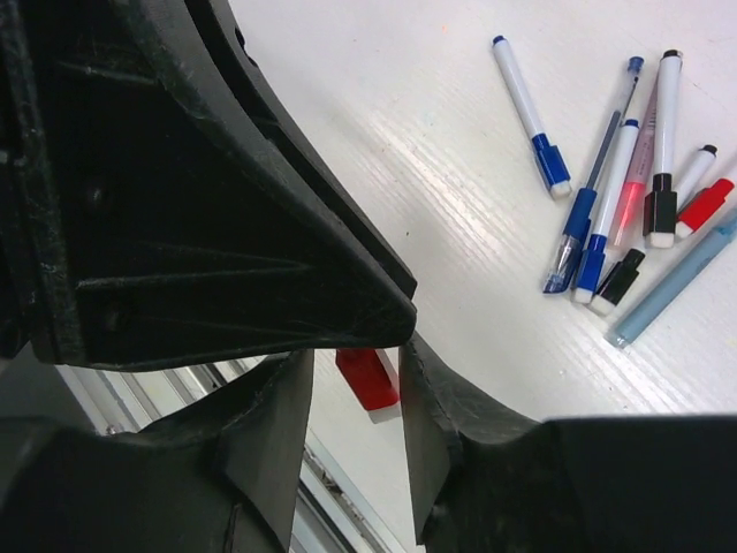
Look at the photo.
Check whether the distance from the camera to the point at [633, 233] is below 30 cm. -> yes
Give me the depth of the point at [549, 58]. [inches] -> 11.0 in
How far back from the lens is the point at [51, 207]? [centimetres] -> 7.8 cm
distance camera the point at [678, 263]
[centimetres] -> 25.2 cm
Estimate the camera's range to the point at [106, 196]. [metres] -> 0.084 m
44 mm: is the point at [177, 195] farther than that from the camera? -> yes
